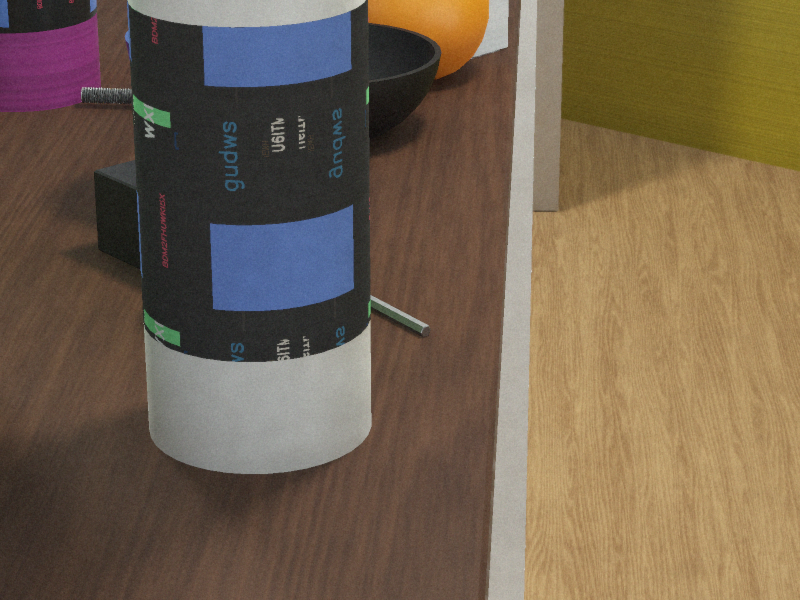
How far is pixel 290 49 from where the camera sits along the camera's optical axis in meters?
0.661

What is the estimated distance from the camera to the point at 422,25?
1.079 m

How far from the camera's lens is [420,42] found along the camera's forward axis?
1055mm

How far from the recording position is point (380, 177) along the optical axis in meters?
0.985

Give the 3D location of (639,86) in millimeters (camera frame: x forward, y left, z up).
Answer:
(3948, -433, 386)

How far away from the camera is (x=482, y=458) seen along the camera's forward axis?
0.723 metres

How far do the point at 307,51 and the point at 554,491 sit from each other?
2.054 m

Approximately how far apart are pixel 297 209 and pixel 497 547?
0.908 metres

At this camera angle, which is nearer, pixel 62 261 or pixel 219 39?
pixel 219 39

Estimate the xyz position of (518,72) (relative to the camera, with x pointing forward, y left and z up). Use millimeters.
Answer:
(1426, -77, 149)

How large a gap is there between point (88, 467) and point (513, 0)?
0.627 meters

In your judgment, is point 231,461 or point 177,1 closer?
point 177,1

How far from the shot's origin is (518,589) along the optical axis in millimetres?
1572

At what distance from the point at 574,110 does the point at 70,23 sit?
9.934ft

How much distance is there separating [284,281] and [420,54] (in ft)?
1.266

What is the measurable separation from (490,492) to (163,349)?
0.116 metres

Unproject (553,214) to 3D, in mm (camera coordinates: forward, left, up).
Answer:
(3597, -253, 141)

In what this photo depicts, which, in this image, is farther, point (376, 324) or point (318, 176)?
point (376, 324)

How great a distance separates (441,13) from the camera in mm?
1080

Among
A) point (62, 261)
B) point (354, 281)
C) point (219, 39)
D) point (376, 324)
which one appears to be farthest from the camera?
point (62, 261)

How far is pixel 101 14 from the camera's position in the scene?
1249 millimetres

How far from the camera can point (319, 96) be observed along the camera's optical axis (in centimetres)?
67.2

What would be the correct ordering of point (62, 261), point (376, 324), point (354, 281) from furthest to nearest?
point (62, 261) → point (376, 324) → point (354, 281)
